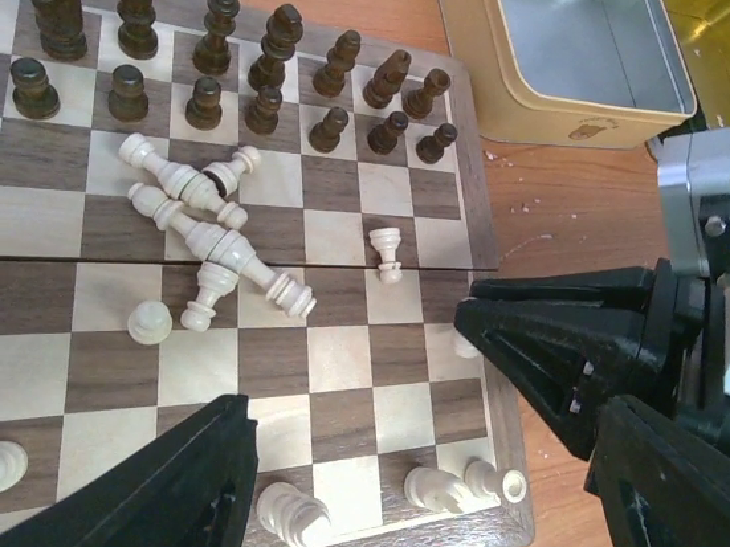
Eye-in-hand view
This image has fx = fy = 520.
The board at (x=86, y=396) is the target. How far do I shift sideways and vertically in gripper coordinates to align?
Left: 0.127 m / down: 0.062 m.
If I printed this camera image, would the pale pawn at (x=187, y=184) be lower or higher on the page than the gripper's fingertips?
Higher.
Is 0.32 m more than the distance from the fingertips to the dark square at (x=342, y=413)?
Yes.
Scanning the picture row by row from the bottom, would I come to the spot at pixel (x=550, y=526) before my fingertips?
Yes.
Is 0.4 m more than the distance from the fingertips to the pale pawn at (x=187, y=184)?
Yes.
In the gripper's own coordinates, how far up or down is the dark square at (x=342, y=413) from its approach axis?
Down: 0.098 m.
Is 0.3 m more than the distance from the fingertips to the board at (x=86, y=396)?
Yes.
